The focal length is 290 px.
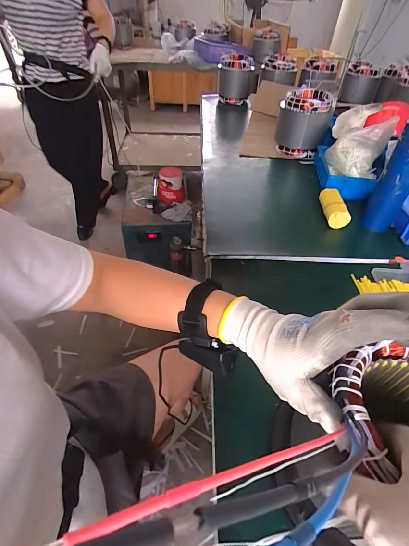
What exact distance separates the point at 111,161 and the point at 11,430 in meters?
2.075

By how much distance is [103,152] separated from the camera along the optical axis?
1.780 meters

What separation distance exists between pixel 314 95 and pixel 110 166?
1.535 m

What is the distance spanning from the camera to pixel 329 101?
82.4cm

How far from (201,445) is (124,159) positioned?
1.848 m

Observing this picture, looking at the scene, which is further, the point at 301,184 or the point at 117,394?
the point at 301,184

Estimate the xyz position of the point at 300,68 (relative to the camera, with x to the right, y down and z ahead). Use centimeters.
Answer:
(42.5, -90.8, 127.0)

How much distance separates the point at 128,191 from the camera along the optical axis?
149.9cm

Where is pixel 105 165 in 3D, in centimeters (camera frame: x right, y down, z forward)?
(-66.5, -72.7, 192.2)

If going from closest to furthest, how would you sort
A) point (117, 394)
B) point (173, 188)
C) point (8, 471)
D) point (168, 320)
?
point (8, 471)
point (168, 320)
point (117, 394)
point (173, 188)

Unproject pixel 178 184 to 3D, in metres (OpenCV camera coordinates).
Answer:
(-0.130, -0.429, 1.390)

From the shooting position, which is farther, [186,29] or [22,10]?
[186,29]

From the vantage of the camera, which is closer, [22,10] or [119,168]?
[22,10]

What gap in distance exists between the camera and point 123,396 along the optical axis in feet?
1.869

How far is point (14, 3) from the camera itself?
1.114 metres

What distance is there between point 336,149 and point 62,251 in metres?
0.736

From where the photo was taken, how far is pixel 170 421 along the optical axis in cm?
97.9

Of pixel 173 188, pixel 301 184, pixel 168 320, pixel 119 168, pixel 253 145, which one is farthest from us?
pixel 119 168

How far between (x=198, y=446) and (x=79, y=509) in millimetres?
757

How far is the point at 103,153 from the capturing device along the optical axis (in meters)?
1.779

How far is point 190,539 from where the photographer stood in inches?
32.92

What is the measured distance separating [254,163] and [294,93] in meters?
0.221

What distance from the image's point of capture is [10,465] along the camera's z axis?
0.696 ft
